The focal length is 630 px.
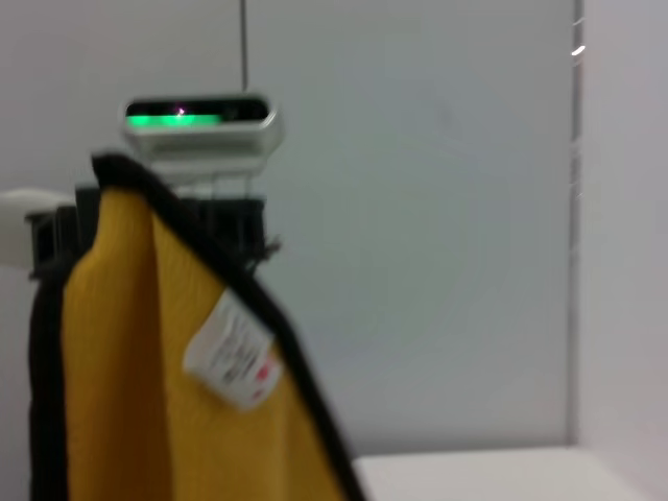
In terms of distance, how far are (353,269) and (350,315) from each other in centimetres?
5.5

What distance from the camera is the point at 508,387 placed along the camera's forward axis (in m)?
0.782

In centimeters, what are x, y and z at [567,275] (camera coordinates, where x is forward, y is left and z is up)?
(77.8, -27.7, -2.8)

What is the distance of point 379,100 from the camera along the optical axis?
2.355 feet

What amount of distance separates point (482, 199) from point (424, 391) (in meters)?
0.241

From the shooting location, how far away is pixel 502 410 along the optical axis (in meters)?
0.785

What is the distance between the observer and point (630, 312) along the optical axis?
66.4 centimetres

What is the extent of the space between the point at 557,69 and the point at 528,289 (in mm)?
262

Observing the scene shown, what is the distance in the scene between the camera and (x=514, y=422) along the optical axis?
78.8cm

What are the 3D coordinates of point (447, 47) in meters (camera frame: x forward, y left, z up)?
(0.722, -0.120, 0.232)

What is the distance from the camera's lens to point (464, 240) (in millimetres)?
753

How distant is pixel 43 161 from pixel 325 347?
1.197 feet

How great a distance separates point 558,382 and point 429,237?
24.9 centimetres

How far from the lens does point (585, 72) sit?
73.0 cm

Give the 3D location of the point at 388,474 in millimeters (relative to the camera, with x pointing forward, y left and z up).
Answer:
(713, -53, -249)

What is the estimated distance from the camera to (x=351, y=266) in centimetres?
73.5

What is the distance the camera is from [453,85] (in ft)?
2.391

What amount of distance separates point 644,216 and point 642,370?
0.157 m
